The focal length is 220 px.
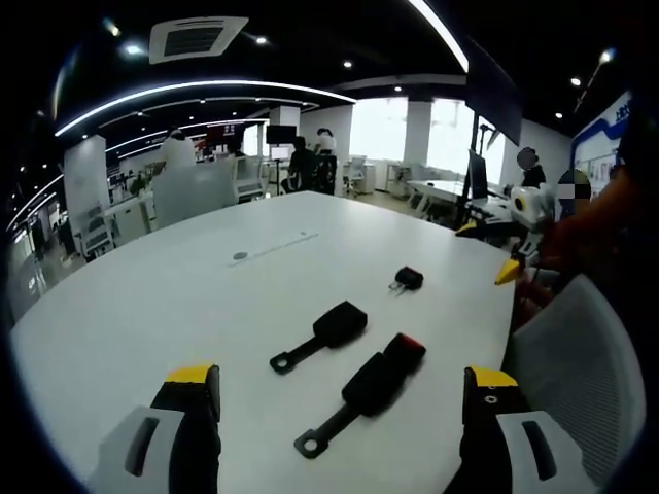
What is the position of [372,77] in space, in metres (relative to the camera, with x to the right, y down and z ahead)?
(0.660, -3.799, 3.238)

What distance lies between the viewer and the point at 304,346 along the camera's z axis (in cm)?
28.9

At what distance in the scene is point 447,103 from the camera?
3150 mm

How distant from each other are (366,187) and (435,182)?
231.1cm

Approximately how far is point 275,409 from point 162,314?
29.9cm

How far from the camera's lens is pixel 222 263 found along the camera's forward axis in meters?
0.484

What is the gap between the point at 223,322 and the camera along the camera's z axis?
12.65 inches

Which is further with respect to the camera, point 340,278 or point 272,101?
point 272,101

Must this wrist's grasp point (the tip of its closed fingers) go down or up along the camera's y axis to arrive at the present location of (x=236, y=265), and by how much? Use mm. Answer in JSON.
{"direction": "up", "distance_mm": 53}

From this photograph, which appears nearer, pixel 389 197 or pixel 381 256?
pixel 381 256

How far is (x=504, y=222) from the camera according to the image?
0.310 meters

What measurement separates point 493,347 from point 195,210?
47.62 inches

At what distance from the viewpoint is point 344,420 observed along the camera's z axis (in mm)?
200

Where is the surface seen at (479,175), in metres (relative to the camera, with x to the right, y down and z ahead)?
(0.667, -0.418, 0.829)

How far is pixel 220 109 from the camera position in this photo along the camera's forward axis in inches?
176.38

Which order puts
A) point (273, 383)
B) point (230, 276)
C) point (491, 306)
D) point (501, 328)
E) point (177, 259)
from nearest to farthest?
point (273, 383), point (501, 328), point (491, 306), point (230, 276), point (177, 259)

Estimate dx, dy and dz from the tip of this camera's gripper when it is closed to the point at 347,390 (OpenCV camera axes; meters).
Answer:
(0.005, 0.087, 0.102)

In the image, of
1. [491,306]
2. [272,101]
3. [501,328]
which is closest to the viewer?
[501,328]

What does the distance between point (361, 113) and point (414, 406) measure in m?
5.799

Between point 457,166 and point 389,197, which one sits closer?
point 457,166

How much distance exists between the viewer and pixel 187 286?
1.296 feet

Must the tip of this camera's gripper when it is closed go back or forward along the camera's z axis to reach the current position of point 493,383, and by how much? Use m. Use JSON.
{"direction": "back", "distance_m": 0.045}

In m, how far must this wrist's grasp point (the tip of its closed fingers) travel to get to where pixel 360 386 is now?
0.132

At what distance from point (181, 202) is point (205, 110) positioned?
5972mm

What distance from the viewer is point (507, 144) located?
2611mm

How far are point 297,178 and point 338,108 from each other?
369.2 cm

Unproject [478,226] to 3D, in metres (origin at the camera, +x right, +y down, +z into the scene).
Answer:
(0.249, -0.064, 0.332)
